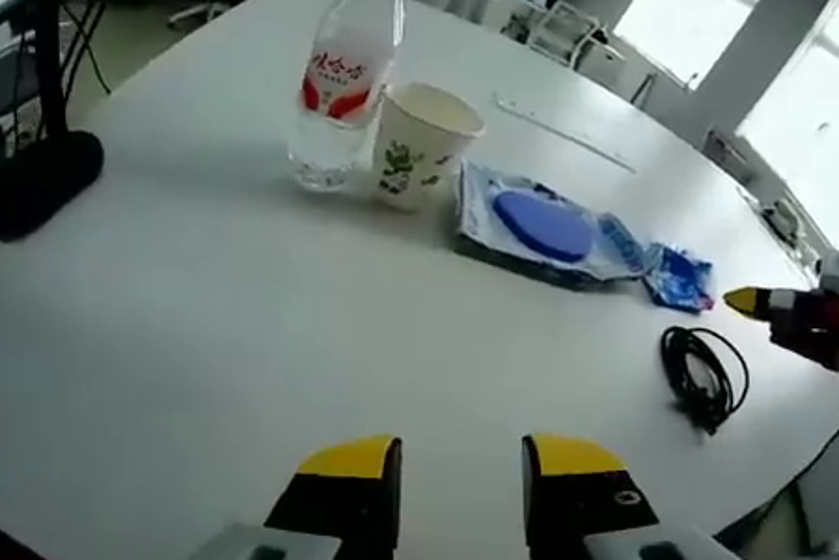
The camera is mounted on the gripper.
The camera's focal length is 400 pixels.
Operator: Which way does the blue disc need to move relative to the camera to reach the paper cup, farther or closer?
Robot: closer
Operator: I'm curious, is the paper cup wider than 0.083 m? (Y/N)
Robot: N
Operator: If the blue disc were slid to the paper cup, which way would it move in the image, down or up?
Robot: up
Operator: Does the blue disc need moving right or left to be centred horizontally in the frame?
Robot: left
